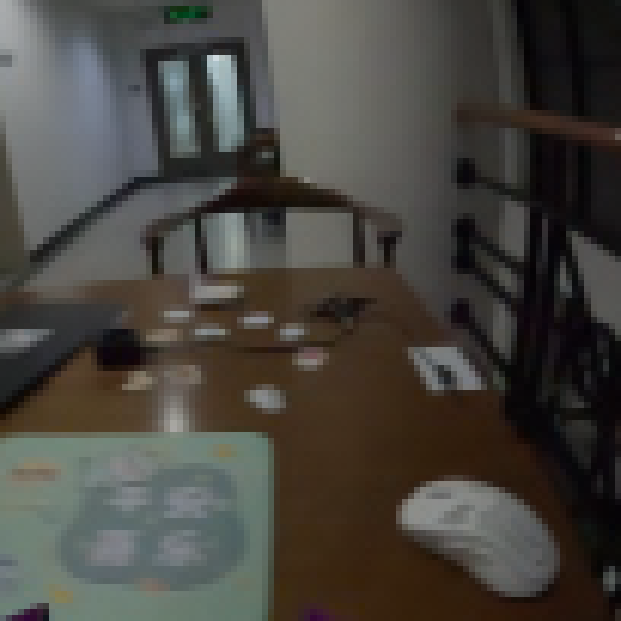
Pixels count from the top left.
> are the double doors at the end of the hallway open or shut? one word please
shut
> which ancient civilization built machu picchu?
the inca
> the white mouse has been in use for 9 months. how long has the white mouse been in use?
9 months
> the depth at the spot at column 21, row 39 (metres)?
About 3.47 metres.
> Of the white-walled corridor at column 149, row 51 and the pale green rectangular mat at column 118, row 532, which sits deeper in the scene?
The white-walled corridor.
> So how far away from us is the spot at column 197, row 484 in this picture (metres)?
About 0.40 metres.
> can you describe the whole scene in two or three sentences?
a brown wooden table holds a white mouse, a pale green mat with white characters, a dark flat object and a scatter of small pale pieces and black cable. a wooden chair sits at the far side, with a dark metal railing on the right. behind it, a white-walled hallway leads to double doors with a green lit sign nearby.
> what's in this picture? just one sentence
a brown wooden table with a white computer mouse, a pale green mat and some small scattered items on it, with a hallway behind.
